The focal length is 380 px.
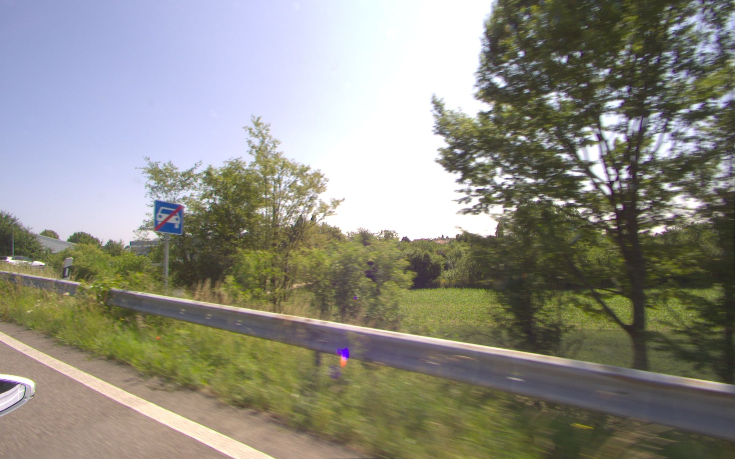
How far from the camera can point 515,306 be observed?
21.8ft

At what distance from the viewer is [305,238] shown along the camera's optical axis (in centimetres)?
1326

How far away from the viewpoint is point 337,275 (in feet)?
29.2

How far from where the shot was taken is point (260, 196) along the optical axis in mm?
14612

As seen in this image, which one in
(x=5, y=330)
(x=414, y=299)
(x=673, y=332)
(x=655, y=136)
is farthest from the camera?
(x=414, y=299)

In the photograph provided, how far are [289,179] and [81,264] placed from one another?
19.0 metres

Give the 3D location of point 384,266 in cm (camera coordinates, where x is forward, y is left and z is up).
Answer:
(947, -41, -72)

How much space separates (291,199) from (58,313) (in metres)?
9.52

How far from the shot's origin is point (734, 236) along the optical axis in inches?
183

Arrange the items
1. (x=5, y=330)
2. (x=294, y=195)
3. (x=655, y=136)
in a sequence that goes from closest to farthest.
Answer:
1. (x=5, y=330)
2. (x=655, y=136)
3. (x=294, y=195)

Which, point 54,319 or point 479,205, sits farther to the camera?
point 479,205

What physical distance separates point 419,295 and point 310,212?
3135cm

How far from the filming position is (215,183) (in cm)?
1336

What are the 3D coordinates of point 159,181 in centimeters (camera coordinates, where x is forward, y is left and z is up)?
(1469, 817, 206)

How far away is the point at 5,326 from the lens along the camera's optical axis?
6907mm

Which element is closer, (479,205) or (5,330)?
(5,330)

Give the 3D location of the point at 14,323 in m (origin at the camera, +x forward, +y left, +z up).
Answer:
(7.11, 6.68, -1.59)

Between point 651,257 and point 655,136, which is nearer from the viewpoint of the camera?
point 651,257

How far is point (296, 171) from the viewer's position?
42.0ft

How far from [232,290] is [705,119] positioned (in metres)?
10.1

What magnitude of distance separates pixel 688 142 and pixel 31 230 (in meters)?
63.1

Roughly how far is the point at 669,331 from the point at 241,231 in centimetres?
2852

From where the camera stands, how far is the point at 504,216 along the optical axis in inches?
310
